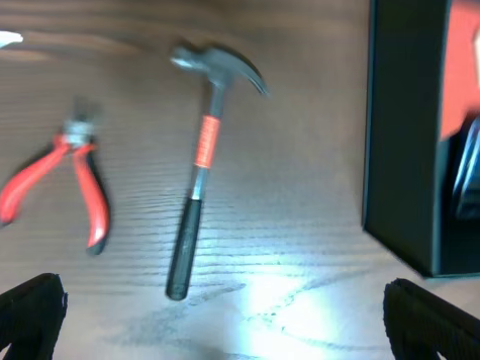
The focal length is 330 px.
Prompt: To get to the hammer @ (215, 62), must the red-handled pliers @ (72, 142) move right or left in the picture?
Response: right

Prompt: Picture-wise, is the red-handled pliers @ (72, 142) up or down from the hammer @ (215, 62)?
Response: down

